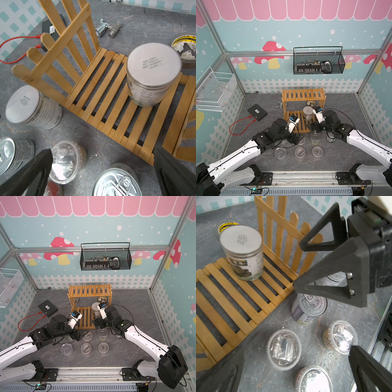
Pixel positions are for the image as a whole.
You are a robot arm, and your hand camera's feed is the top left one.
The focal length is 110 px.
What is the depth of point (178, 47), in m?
0.312
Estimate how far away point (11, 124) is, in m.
0.353
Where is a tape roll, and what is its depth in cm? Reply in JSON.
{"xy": [189, 47], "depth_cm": 30.4}
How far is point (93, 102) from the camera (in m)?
0.296
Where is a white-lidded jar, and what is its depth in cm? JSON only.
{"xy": [151, 67], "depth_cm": 18.4}
